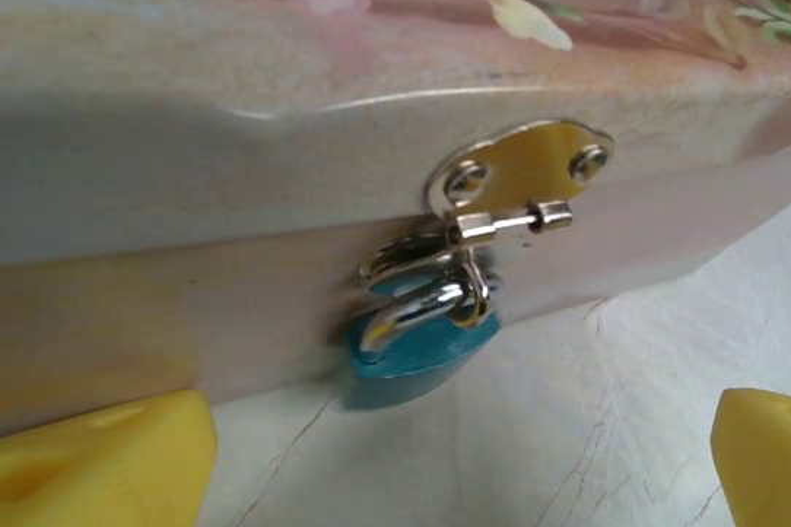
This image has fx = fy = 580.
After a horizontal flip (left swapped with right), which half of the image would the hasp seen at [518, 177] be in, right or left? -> left
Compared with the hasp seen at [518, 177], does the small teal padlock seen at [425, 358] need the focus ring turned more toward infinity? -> yes
